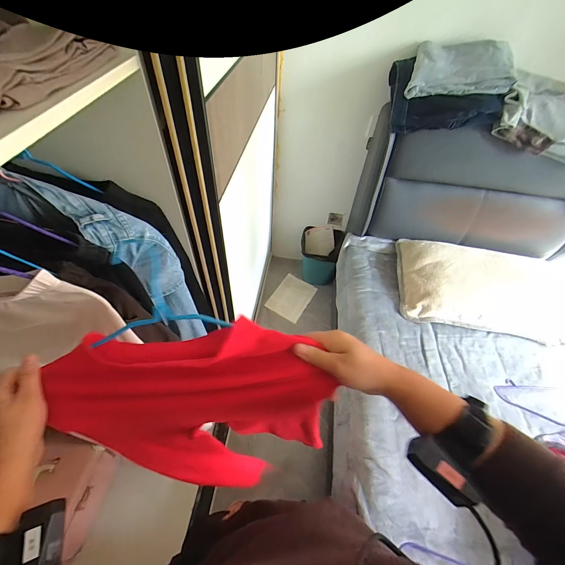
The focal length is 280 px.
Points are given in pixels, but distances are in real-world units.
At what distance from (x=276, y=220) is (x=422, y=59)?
1.094m

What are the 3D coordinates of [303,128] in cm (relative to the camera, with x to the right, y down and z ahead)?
(11.3, -80.8, 149.7)

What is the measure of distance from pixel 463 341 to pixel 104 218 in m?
1.223

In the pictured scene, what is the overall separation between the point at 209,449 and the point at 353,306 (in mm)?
765

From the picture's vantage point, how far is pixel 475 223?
3.979 feet

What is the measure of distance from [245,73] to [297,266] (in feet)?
4.297

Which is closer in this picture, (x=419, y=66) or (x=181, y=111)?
(x=181, y=111)

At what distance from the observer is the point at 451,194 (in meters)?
1.184

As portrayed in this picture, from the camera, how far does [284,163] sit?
5.456 ft

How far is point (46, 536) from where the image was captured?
274mm

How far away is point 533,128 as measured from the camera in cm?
93.5

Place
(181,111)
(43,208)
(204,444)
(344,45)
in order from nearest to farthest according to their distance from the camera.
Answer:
(181,111) → (43,208) → (204,444) → (344,45)

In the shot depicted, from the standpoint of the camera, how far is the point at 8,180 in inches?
18.62

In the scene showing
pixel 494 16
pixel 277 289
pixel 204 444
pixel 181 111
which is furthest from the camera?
pixel 277 289

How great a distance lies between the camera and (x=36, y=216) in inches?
21.77

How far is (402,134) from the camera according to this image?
1002mm

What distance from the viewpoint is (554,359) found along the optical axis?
106.1 cm

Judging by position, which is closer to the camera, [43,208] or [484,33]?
[43,208]

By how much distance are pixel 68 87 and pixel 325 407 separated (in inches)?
52.66

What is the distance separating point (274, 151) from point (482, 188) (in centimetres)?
87.9

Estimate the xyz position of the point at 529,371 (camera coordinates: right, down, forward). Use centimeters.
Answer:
(91.3, 32.8, 105.4)

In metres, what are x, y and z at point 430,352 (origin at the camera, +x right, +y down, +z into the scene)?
(0.556, 0.261, 1.068)

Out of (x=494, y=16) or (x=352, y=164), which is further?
(x=352, y=164)
